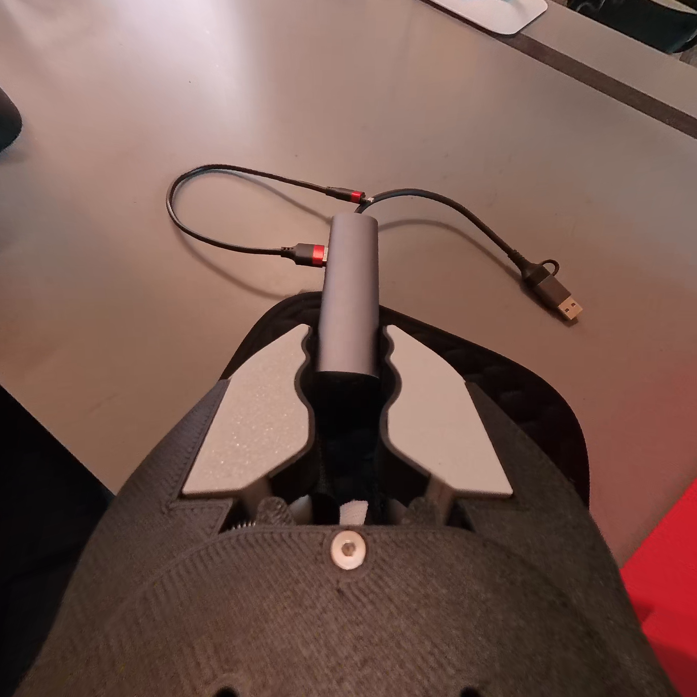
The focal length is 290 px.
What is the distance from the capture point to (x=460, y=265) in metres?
0.204

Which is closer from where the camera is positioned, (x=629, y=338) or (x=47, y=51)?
(x=629, y=338)

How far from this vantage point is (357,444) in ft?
0.428

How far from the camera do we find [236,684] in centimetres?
3.7

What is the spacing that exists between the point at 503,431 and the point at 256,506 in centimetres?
6.4

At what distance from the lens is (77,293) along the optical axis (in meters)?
0.161

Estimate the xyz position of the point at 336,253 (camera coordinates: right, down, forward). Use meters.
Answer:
(-0.006, -0.047, 0.146)

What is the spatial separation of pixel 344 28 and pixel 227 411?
0.436 m

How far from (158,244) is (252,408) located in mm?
155

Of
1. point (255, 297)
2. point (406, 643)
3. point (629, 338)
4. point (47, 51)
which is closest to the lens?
point (406, 643)

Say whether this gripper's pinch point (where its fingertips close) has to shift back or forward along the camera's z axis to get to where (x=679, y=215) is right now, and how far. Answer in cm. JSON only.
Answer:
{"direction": "forward", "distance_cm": 11.4}

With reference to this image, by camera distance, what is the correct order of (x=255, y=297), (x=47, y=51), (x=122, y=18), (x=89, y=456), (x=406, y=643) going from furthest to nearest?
(x=122, y=18) > (x=47, y=51) > (x=255, y=297) > (x=89, y=456) > (x=406, y=643)

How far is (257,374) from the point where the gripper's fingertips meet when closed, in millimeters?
59

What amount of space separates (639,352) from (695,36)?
212.5 cm

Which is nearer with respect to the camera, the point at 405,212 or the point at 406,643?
the point at 406,643

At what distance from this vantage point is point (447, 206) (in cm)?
22.7

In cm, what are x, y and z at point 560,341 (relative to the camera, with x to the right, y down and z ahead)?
(13.7, -0.4, 18.9)

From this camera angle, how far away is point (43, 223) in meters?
0.176

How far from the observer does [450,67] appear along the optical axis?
12.30 inches

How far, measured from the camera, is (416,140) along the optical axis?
0.835 ft

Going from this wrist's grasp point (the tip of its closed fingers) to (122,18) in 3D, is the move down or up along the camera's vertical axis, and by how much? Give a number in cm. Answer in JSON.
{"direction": "up", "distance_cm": 29.8}

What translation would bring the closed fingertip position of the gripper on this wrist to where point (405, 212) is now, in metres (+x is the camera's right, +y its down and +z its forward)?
(0.043, -0.094, 0.074)

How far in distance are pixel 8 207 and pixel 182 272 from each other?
0.114 meters

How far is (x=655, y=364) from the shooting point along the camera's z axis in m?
0.191

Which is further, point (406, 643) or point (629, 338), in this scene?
point (629, 338)

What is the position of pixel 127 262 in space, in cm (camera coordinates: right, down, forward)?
(-13.0, -5.1, 17.3)

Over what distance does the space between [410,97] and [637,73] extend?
0.330 metres
